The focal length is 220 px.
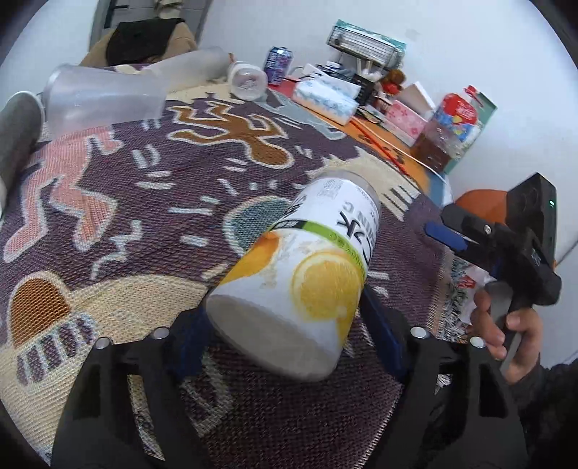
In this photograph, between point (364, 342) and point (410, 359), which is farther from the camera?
point (364, 342)

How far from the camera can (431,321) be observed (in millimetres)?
171

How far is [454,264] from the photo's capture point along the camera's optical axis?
252 millimetres

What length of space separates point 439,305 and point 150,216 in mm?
283

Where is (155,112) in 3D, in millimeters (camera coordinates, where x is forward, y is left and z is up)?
(216, 170, 152)

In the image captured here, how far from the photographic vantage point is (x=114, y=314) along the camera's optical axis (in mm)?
90

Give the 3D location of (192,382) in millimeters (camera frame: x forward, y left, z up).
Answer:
(87, 50, -78)

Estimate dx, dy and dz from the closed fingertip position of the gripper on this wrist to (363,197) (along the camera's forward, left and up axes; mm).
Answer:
(4, -47, 57)

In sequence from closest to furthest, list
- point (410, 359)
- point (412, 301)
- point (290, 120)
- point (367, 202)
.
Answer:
point (410, 359) → point (367, 202) → point (412, 301) → point (290, 120)

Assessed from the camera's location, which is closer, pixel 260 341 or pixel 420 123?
pixel 260 341

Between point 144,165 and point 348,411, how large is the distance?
0.255 m

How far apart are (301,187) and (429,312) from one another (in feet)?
0.606

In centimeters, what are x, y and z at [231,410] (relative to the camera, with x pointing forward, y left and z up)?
(8.4, 3.0, -9.2)

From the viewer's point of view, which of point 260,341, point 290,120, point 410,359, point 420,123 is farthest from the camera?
point 420,123

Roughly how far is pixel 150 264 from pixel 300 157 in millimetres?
212

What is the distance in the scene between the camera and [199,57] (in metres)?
0.307

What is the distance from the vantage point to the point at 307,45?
0.824 meters

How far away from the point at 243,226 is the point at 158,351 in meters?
0.117

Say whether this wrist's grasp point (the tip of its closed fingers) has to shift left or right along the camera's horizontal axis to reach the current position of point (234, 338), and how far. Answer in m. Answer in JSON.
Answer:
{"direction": "left", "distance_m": 0.024}

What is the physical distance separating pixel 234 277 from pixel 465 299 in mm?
249

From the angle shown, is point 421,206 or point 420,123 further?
point 420,123

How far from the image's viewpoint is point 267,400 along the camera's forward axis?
3.73 inches

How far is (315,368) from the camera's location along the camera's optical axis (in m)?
0.074

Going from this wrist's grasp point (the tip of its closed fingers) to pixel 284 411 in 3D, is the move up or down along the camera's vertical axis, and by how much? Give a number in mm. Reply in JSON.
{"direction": "down", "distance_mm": 64}

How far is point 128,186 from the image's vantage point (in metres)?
0.147

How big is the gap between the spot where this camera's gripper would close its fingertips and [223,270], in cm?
4.4

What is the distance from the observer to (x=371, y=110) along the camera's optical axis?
705 millimetres
